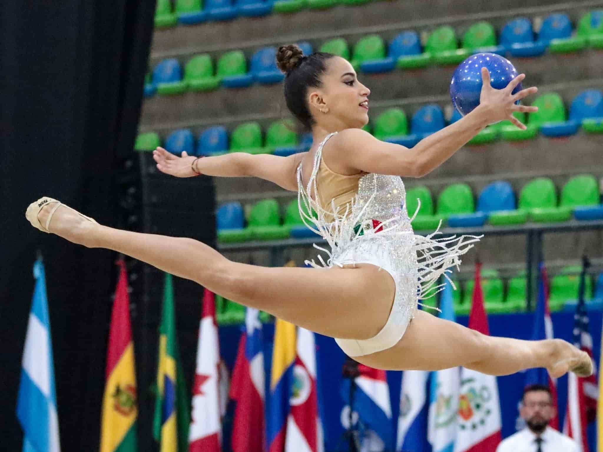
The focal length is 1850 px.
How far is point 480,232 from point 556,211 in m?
2.18

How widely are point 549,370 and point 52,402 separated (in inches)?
166

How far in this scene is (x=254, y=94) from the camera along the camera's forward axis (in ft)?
59.7

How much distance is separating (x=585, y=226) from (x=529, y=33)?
4.74 metres

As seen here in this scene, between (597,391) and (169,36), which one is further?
(169,36)

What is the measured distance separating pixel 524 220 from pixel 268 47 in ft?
16.2

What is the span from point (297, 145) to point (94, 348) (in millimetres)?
4253

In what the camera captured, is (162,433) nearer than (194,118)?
Yes

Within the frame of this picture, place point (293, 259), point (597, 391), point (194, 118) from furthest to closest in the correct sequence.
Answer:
1. point (194, 118)
2. point (293, 259)
3. point (597, 391)

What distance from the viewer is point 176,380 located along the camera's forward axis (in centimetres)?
1217

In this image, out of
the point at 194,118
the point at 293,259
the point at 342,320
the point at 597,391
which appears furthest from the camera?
the point at 194,118

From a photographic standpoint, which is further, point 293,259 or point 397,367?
point 293,259

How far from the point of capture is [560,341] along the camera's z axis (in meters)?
8.10

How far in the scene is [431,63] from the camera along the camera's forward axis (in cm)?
1628

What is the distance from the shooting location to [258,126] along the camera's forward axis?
17.3m

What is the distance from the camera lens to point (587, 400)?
11.2m

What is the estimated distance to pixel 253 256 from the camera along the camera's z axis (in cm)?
1571

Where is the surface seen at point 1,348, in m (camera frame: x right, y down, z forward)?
(-1.92, 0.79, 11.80)

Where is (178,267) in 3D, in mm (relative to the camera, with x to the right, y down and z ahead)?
(-379, 130, 5707)

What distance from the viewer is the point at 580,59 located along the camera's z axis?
1528 centimetres

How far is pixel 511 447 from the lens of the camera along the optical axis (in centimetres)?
1078

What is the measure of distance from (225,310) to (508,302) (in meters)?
2.79

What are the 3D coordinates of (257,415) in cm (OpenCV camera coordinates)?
(-29, 124, 1210)
